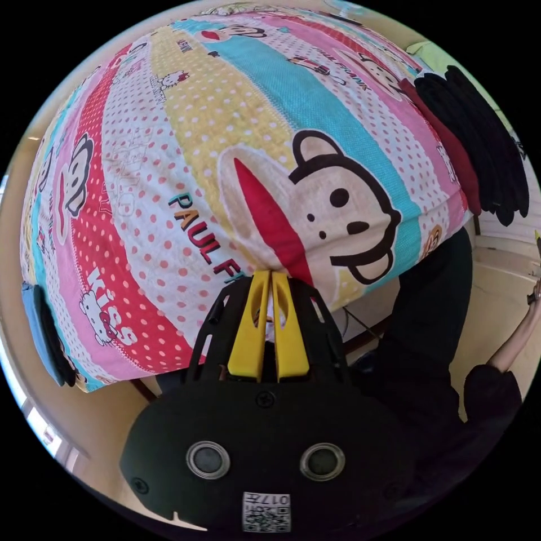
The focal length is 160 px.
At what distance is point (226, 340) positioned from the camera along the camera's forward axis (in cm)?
7.2

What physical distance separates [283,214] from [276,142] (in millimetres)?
88

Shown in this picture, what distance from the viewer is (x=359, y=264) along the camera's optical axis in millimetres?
175

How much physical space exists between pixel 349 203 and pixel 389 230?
6.8 centimetres

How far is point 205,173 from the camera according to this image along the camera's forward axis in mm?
135

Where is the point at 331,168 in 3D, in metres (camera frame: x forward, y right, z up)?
(0.148, 0.065, 0.122)

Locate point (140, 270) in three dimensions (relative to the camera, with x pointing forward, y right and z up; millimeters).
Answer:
(143, -152, 7)

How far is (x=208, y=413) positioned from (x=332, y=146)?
247 millimetres

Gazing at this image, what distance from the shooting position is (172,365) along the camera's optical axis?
189 mm

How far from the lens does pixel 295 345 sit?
0.071m

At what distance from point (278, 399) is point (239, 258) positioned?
12.9cm

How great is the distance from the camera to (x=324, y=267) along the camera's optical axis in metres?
0.169

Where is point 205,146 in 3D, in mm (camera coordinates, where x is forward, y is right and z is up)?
(130, -74, 143)

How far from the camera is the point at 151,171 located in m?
0.127

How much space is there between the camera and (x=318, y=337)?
0.248 ft

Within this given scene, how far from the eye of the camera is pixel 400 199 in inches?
6.23

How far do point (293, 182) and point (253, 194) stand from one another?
43mm

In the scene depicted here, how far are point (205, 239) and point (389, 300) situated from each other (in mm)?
1290
